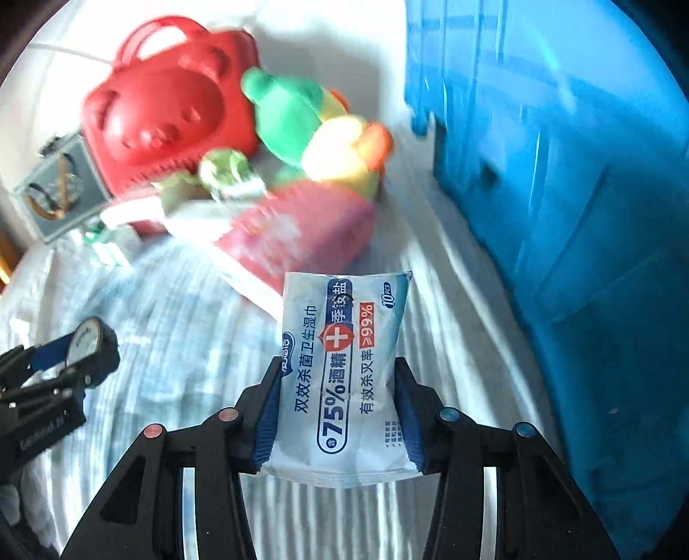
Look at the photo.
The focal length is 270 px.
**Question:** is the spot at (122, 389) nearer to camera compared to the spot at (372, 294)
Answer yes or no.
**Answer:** no

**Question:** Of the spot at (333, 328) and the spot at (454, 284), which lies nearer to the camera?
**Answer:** The spot at (333, 328) is closer.

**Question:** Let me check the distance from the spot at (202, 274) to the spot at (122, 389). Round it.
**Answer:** Roughly 0.14 metres in a straight line.

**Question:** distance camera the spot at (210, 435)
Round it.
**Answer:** About 0.06 metres.

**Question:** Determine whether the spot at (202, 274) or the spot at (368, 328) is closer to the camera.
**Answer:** Pretty sure it's the spot at (368, 328).

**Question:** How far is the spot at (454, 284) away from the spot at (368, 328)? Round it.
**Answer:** approx 0.14 metres

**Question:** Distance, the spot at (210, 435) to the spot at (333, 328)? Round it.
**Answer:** My estimate is 0.07 metres.

